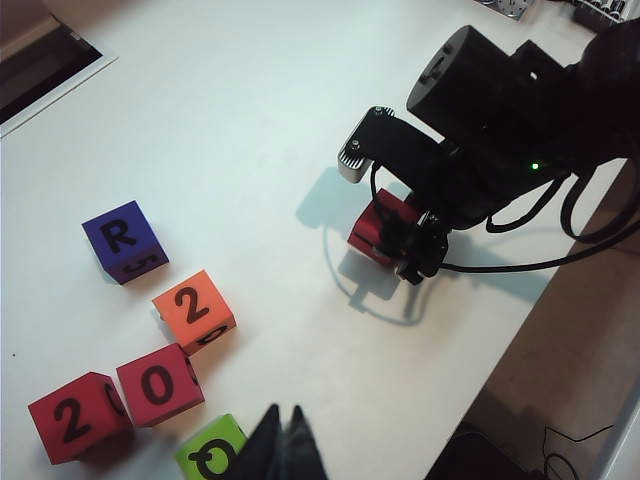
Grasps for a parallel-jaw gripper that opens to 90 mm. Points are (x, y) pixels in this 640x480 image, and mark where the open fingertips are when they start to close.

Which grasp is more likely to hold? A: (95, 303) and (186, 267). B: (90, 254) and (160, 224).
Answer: B

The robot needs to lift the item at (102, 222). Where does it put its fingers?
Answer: [[91, 263], [165, 228]]

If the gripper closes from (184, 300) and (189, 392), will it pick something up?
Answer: No

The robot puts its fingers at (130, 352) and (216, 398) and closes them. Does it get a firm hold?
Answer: Yes

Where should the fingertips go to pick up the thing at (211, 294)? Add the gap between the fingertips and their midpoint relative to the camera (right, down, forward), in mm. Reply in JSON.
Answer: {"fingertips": [[141, 333], [231, 356]], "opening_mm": 83, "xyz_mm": [-129, 94, 412]}

